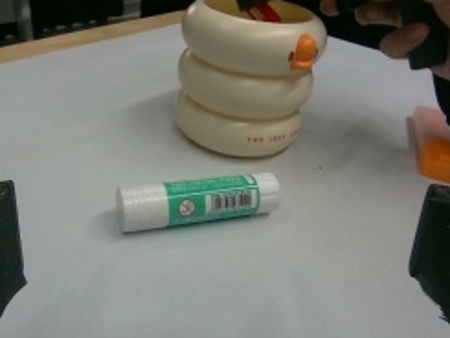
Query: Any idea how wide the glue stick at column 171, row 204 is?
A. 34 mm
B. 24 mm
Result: B.
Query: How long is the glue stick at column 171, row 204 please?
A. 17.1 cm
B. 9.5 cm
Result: B.
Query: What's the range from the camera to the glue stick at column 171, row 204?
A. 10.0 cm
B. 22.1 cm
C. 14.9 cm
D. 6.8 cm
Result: B.
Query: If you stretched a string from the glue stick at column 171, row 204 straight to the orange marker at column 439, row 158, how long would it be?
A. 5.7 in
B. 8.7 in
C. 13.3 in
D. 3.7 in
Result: B.
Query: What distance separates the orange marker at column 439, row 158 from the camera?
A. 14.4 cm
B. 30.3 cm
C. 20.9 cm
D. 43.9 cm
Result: B.
